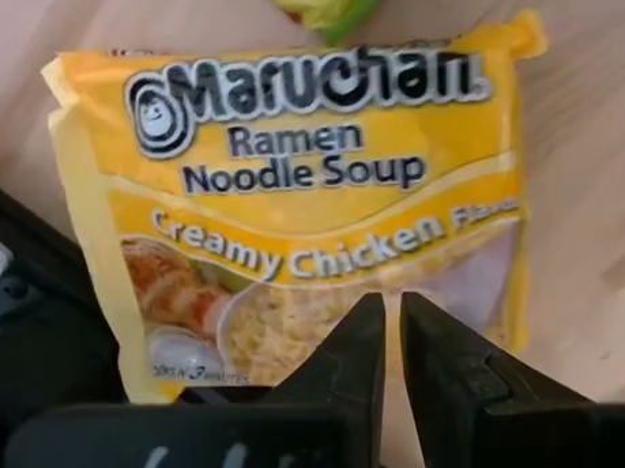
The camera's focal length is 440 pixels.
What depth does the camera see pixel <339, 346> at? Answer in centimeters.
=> 7.3 cm.
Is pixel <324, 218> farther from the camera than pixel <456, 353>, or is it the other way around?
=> Pixel <324, 218>.
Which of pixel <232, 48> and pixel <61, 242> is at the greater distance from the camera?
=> Pixel <61, 242>.
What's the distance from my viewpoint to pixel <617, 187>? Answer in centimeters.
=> 13.5 cm.
